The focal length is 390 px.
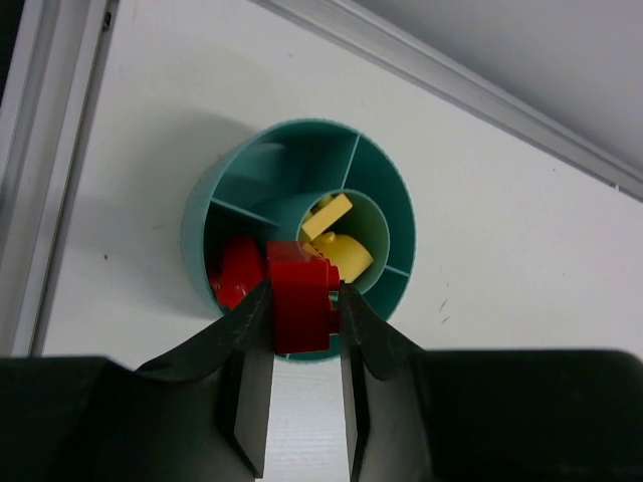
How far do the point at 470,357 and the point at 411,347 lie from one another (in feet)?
0.166

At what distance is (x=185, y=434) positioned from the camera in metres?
0.056

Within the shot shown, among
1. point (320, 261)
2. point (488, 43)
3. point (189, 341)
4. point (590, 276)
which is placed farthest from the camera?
point (590, 276)

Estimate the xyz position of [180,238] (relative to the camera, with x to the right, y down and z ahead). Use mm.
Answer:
(-98, -2, 267)

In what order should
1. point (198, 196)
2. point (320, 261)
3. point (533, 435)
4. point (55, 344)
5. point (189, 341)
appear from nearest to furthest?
point (533, 435)
point (189, 341)
point (320, 261)
point (198, 196)
point (55, 344)

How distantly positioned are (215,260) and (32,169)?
0.476 feet

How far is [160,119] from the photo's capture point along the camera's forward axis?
278mm

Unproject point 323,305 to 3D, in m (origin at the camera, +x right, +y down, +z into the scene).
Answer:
(-0.001, 0.023, 0.139)

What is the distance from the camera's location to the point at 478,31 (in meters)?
0.394

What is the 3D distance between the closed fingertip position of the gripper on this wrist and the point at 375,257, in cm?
9.9

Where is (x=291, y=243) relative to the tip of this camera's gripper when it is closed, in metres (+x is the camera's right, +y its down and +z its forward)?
(-0.008, -0.018, 0.024)

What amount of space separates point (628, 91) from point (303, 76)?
39.6 cm

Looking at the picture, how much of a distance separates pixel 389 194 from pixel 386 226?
0.055 m

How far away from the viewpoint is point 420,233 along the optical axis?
1.324 feet

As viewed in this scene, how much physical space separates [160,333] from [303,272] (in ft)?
0.622

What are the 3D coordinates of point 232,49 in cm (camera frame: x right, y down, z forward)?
(-7.1, -14.8, 30.1)

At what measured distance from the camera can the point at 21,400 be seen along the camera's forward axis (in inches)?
1.23

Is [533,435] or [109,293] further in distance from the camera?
[109,293]

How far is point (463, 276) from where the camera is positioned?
43.8cm

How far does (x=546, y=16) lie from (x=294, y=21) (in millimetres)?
231

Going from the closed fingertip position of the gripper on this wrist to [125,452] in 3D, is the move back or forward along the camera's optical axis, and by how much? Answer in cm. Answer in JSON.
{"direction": "back", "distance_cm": 10.7}

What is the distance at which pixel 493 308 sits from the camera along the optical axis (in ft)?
1.530

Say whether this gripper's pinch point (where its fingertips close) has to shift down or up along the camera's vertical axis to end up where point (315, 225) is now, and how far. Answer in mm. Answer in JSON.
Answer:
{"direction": "up", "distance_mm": 27}

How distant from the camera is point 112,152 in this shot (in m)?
0.263

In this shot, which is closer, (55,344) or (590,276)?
(55,344)

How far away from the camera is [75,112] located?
264 mm

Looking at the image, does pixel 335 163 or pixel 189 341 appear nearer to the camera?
pixel 189 341
